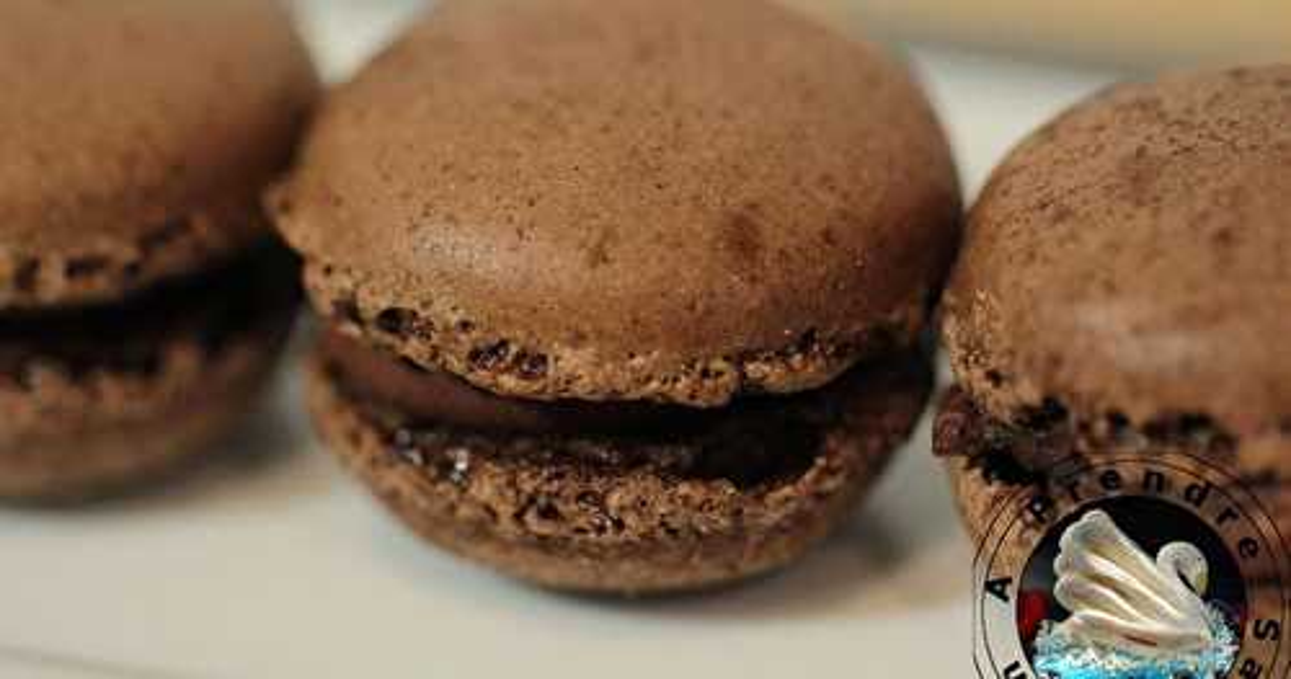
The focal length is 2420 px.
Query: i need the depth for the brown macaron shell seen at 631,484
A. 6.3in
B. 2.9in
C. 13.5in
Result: A
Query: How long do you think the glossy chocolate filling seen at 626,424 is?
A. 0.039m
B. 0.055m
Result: A
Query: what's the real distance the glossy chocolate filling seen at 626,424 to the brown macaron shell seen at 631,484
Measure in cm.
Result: 0.4cm
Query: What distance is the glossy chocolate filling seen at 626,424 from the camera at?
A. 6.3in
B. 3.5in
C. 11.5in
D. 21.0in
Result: A
